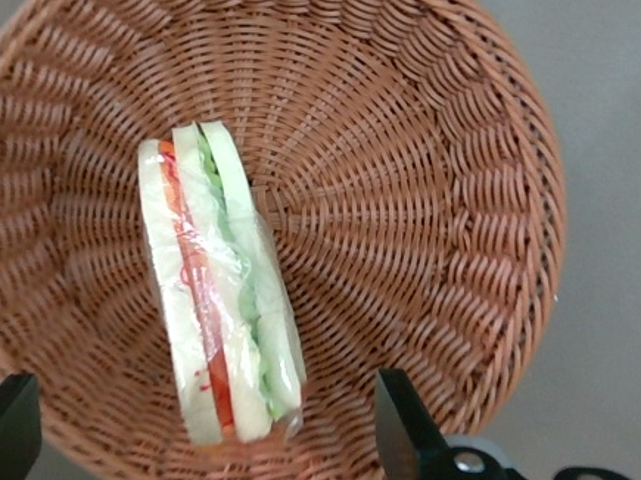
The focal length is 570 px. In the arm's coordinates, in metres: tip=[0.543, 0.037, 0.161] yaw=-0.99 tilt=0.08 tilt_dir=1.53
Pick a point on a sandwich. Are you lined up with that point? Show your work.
Sandwich: pixel (220, 280)
Spot straight below the gripper: (226, 279)
Error right in the image ~ -0.003 m
Error up in the image ~ -0.001 m
Image right, in the arm's axes = (cos(yaw), sin(yaw)) = (cos(-0.99), sin(-0.99)) = (0.549, -0.836)
Image up, in the arm's axes = (-sin(yaw), cos(yaw)) = (0.836, 0.549)
Move = error right * image right + error up * image up = -0.003 * (0.549, -0.836) + (-0.001) * (0.836, 0.549) = (-0.002, 0.002) m
Target = tip + move = (0.543, 0.037) + (-0.002, 0.002) = (0.541, 0.039) m
Distance to move = sqrt((-0.002)**2 + 0.002**2) = 0.003 m
Lined up (within 0.02 m)? 0.003 < 0.02, so yes
